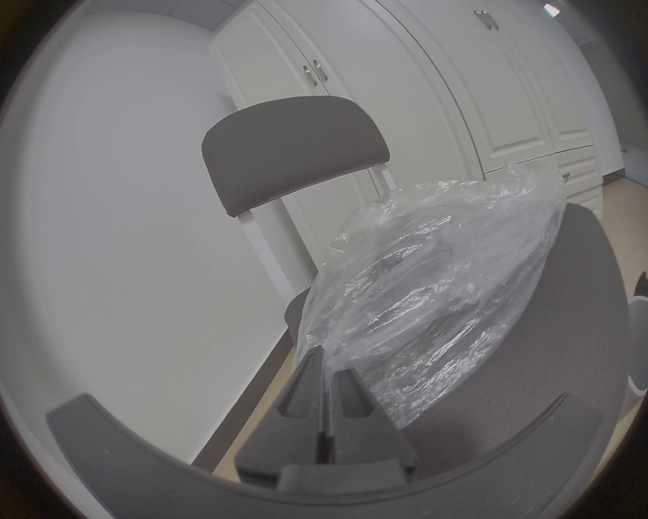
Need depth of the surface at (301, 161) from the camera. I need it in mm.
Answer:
roughly 283 mm
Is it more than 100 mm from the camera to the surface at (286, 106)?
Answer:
yes
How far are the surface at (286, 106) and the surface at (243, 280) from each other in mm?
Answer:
roughly 663 mm
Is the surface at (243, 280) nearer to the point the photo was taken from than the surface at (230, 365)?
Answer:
no
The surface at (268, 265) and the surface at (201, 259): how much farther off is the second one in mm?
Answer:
roughly 290 mm
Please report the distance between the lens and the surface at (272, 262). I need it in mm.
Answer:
roughly 295 mm
